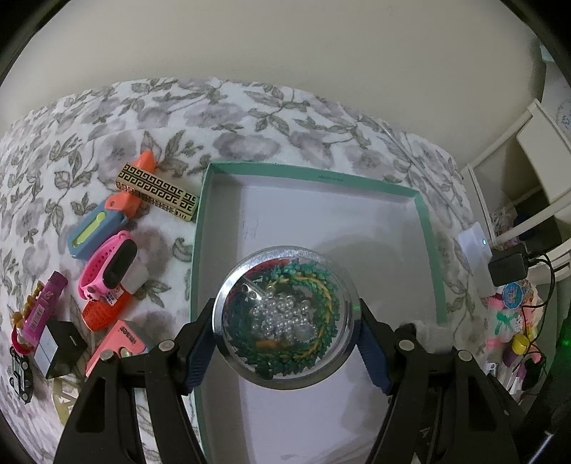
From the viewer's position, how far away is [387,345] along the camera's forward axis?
75 millimetres

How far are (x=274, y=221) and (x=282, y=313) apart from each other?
0.105 m

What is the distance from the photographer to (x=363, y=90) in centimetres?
27.9

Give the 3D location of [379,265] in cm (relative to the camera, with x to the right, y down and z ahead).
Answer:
(9.4, 2.0, 20.3)

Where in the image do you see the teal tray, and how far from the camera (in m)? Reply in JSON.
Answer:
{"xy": [427, 228], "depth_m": 0.207}

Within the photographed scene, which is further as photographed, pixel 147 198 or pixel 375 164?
pixel 375 164

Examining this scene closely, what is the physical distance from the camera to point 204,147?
0.682 feet

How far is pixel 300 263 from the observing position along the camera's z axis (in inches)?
4.20

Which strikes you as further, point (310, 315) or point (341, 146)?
point (341, 146)

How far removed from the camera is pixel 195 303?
0.480ft

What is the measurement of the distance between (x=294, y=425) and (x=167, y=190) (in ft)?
0.737

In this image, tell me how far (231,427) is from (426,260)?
9.89 inches

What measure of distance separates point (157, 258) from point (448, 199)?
0.388 metres

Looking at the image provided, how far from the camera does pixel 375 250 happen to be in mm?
207

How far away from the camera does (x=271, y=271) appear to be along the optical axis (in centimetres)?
10.8

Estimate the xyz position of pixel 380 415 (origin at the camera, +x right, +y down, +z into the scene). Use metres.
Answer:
(0.093, 0.166, 0.150)

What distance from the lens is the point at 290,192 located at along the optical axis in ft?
0.683

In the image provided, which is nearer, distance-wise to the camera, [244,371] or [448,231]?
[244,371]
